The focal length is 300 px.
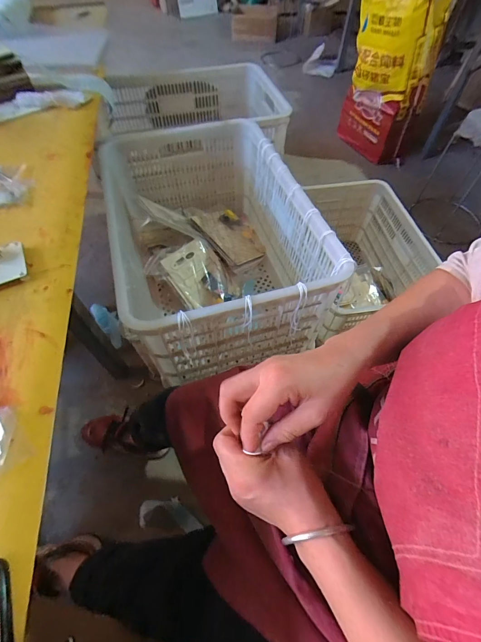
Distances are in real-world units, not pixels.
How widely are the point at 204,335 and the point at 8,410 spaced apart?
0.311 meters

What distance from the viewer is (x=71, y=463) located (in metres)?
0.956

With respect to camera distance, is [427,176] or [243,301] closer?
[243,301]

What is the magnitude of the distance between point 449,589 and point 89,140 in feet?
2.767

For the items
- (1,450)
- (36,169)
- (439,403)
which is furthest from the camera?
(36,169)

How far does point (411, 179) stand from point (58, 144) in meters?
1.767

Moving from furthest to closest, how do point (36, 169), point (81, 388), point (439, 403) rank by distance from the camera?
1. point (81, 388)
2. point (36, 169)
3. point (439, 403)

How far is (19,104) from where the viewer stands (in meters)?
0.691

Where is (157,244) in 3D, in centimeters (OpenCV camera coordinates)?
(-25.6, -23.3, 91.9)

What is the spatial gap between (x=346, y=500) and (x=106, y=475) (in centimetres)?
89.9

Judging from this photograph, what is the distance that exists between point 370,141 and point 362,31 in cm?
51.6

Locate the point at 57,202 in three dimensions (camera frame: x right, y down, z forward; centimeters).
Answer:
(-31.4, -20.2, 51.3)

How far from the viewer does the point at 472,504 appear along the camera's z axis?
0.179 metres

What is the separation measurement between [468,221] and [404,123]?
63.9 cm

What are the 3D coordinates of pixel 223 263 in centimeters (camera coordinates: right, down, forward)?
(-5.2, -16.9, 88.4)

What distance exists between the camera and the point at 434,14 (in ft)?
4.018

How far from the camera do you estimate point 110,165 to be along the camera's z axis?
2.567ft

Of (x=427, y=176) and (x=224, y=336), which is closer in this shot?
(x=224, y=336)

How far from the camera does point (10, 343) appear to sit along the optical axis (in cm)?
36.6

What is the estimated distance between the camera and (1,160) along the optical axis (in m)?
0.566

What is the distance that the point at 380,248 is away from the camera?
1260 mm

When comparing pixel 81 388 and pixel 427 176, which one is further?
pixel 427 176

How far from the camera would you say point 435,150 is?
6.023 feet
